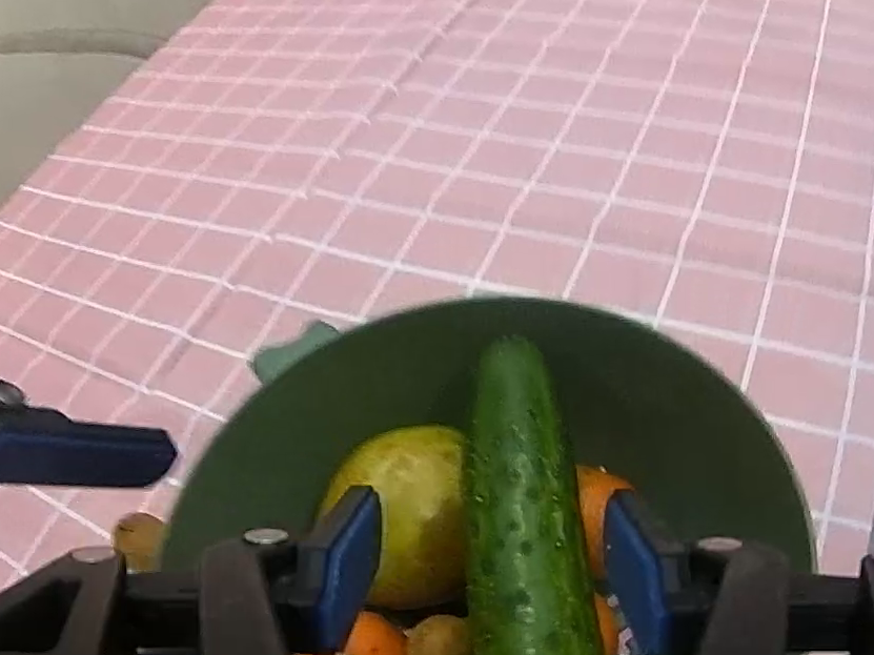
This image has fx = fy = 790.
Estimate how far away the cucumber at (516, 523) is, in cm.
23.6
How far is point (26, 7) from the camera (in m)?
0.86
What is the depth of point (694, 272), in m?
0.38
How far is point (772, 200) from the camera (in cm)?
40.7
